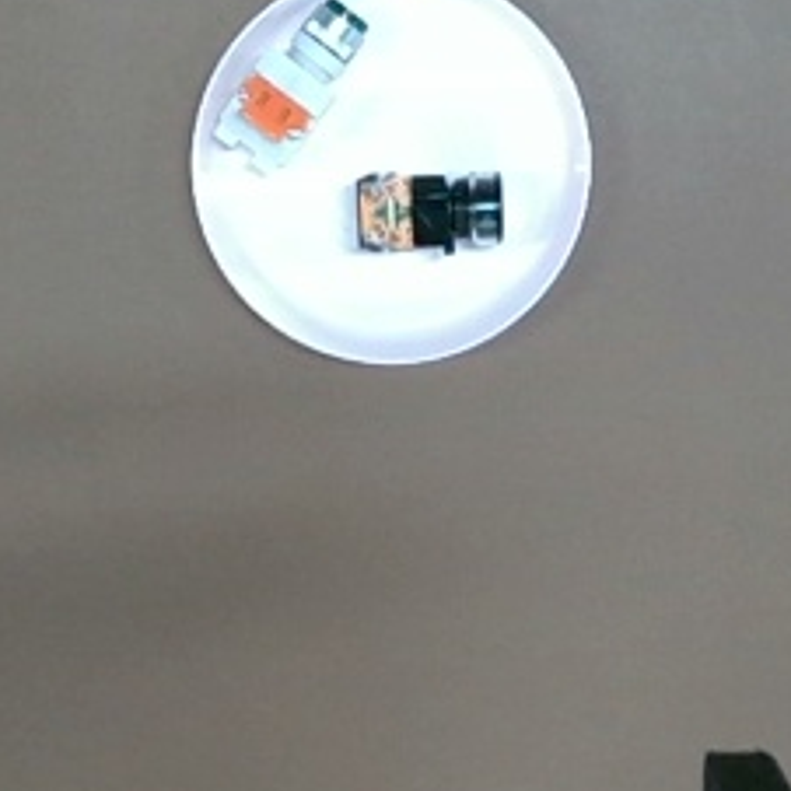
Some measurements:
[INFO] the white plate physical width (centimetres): 18
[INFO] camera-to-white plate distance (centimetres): 63
